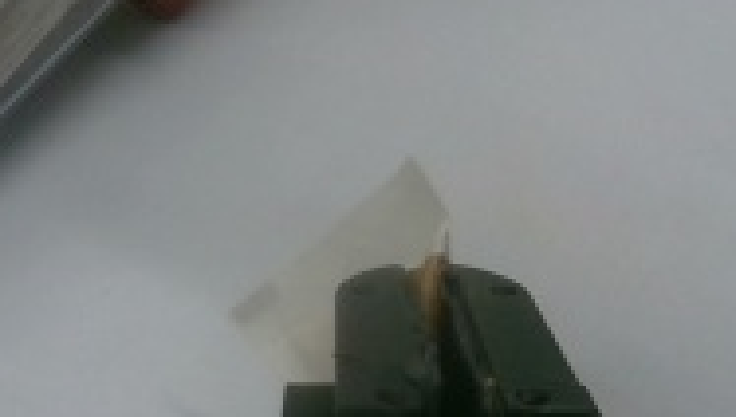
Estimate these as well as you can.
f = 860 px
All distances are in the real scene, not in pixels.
The Euclidean distance from point (127, 9) to point (245, 190) measures 7cm.
The Euclidean distance from point (175, 151) to point (155, 206) measures 2cm.
The Euclidean distance from point (674, 245) to point (639, 45) measures 7cm.
The distance between the lens and point (155, 206) is 19cm.
In camera coordinates, point (631, 88) has a depth of 22cm.
Point (175, 151) lies at roughly 20cm from the camera.
Looking through the camera, point (245, 190) is about 19cm away.
The estimated depth of point (674, 245) from the camera is 19cm.
